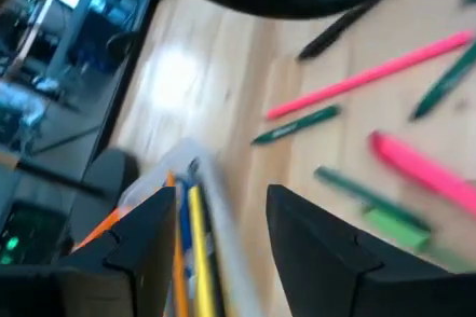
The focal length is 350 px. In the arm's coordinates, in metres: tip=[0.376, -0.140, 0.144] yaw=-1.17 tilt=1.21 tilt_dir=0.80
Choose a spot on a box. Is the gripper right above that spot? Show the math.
Box: at (200, 193)
Where the gripper would land: (411, 300)
Offset right in the picture ≈ -0.141 m
Offset up in the picture ≈ 0.123 m
Picture right, in the arm's axes = (cos(yaw), sin(yaw)) = (cos(-1.17), sin(-1.17)) = (0.390, -0.921)
Picture up, in the arm's axes = (-sin(yaw), cos(yaw)) = (0.921, 0.390)
Move = offset right * picture right + offset up * picture up = -0.141 * (0.390, -0.921) + 0.123 * (0.921, 0.390) = (0.058, 0.178) m
Target = tip + move = (0.376, -0.140) + (0.058, 0.178) = (0.434, 0.038) m
Length of the move = sqrt(0.058^2 + 0.178^2) = 0.187 m
Lined up (within 0.02 m)? 0.187 >= 0.02, so no
